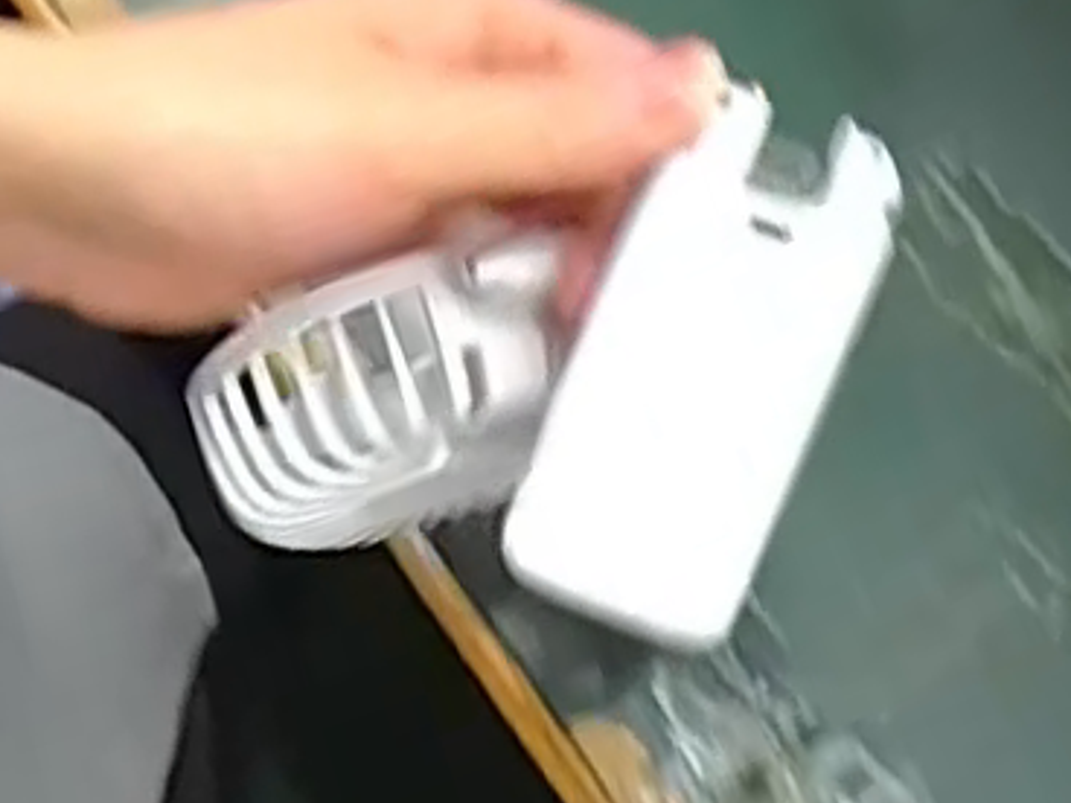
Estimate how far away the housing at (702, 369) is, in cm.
29.1
